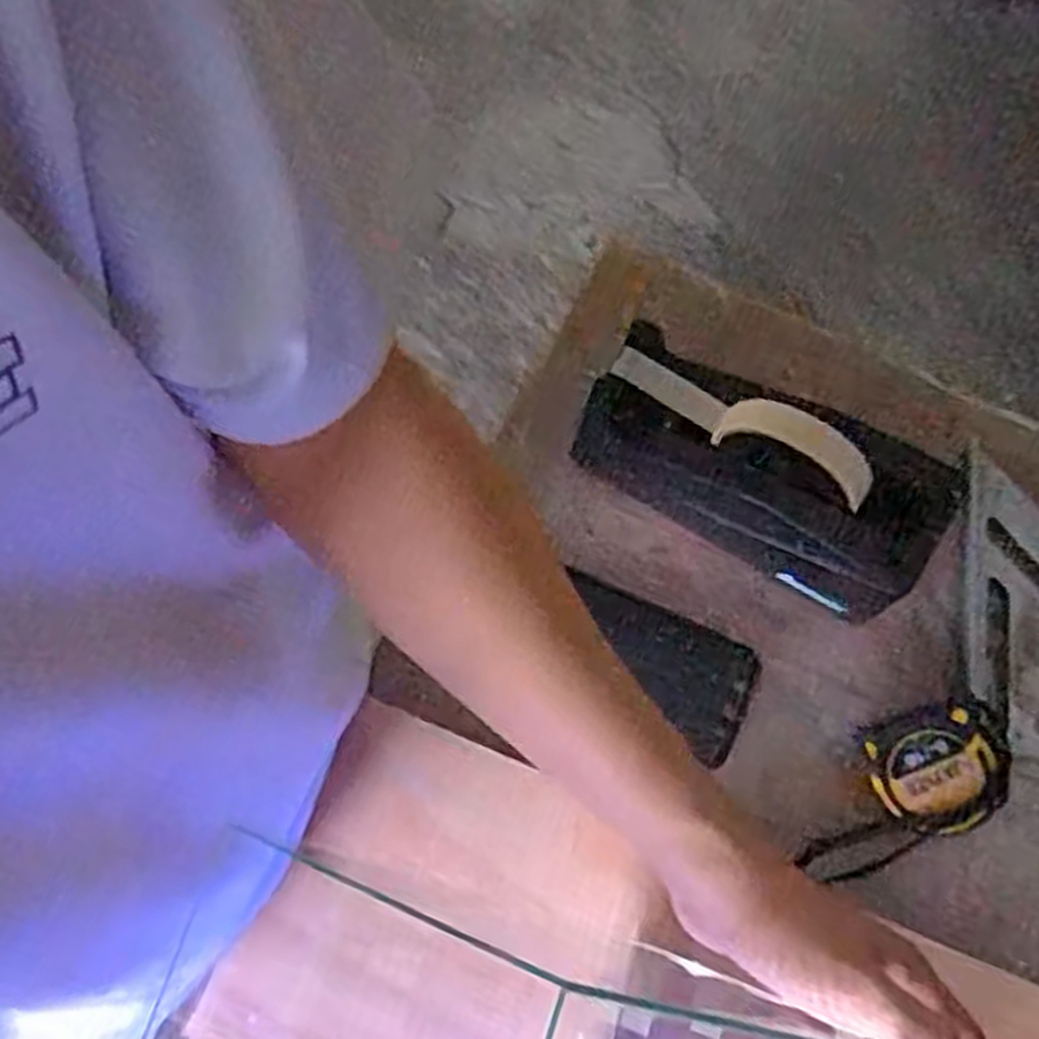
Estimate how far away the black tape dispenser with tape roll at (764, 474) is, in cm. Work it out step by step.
Opposite edges: (601, 375), (929, 560)
Physical size ≈ 20.7 cm
Apparent size = √((929 - 601)² + (560 - 375)²) = 377 px
Focal length ≈ 1000 px
Distance from the camera = focal length · physical size / apparent size = 1000 · 20.7 / 377 = 54.9 cm
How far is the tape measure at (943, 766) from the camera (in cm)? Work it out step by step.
Opposite edges: (866, 764), (1010, 764)
Physical size ≈ 7.6 cm
Apparent size = 1010 - 866 = 144 px
Distance from the camera = focal length · physical size / apparent size = 1000 · 7.6 / 144 = 52.8 cm
